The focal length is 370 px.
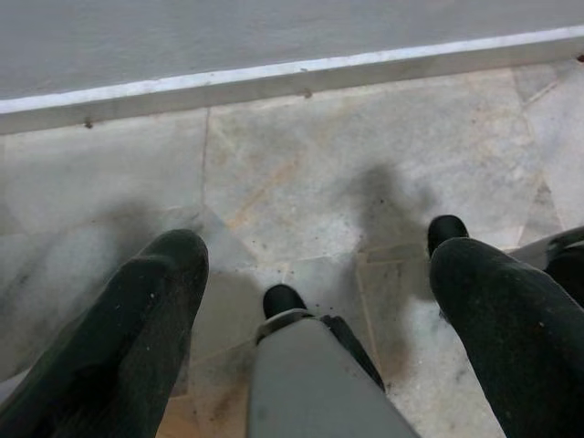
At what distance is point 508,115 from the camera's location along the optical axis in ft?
2.179

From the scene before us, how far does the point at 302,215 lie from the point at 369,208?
4.62 inches

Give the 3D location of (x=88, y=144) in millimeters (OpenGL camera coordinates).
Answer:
(-355, 125, -628)

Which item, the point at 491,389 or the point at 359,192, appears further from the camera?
the point at 359,192

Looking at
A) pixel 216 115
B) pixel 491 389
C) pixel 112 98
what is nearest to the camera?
pixel 491 389

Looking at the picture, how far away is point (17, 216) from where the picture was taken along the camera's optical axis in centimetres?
62.2

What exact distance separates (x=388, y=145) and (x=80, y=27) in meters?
0.480

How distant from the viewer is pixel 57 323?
61.8cm

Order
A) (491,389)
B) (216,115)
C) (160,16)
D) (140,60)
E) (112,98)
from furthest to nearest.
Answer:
(216,115), (112,98), (140,60), (160,16), (491,389)

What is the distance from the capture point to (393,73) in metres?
0.625

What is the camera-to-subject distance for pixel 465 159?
657 mm

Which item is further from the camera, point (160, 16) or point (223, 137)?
point (223, 137)

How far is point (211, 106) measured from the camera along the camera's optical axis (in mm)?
637

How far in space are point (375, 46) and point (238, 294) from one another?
0.453 metres

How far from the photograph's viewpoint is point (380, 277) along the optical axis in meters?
0.638

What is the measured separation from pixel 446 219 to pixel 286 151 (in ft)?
0.994

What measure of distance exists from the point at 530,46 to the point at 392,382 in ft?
2.012

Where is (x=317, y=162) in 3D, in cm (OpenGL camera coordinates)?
(3.8, 9.5, -64.4)

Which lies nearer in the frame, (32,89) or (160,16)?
(160,16)

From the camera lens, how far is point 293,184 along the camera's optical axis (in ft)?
2.102

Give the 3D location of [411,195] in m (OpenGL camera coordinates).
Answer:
(0.205, 0.038, -0.648)

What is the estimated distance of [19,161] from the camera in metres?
0.622

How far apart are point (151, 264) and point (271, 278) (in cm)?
56.6
